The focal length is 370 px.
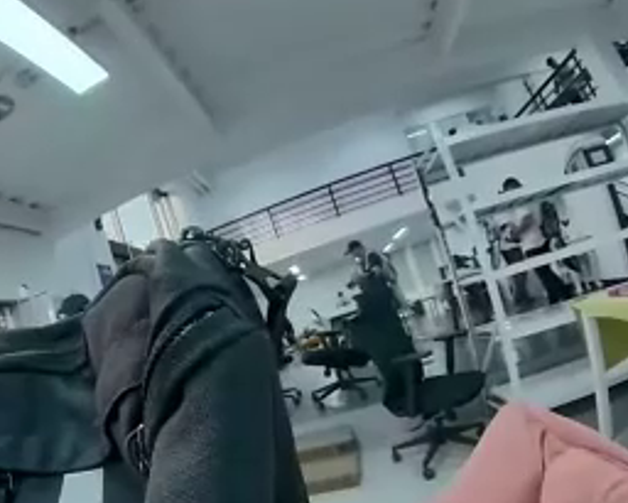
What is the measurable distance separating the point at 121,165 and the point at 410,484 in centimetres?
332.0

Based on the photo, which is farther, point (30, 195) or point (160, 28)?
point (30, 195)

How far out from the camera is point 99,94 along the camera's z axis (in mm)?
2185

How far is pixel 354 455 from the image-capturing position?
2331 mm

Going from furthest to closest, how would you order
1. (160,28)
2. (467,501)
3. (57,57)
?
1. (160,28)
2. (57,57)
3. (467,501)

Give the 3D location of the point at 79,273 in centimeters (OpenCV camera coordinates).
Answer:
(-244.1, 13.3, 342.3)

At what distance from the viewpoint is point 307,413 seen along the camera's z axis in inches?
124.36

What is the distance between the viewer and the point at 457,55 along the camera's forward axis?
3.087 metres

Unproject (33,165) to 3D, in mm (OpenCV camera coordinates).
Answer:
(-2113, -805, 2424)

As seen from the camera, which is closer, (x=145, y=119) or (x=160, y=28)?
(x=160, y=28)

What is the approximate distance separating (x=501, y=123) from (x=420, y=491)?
88.98 inches

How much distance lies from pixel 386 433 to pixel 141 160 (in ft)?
10.017

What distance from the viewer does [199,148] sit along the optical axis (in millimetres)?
3082

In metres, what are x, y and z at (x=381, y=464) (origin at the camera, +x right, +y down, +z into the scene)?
(0.513, 1.370, 2.240)

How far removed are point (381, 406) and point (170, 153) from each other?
8.911 feet

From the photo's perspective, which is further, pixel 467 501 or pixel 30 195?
pixel 30 195

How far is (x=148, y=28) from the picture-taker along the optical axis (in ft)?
6.274

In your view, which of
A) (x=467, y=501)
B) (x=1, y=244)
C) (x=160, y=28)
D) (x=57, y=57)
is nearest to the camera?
(x=467, y=501)

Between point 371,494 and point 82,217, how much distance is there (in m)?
3.336

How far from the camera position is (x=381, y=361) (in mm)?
2299

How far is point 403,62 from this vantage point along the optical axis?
310.6 cm

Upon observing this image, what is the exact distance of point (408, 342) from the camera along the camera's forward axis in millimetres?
2459

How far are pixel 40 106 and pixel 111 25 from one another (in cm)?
85.2
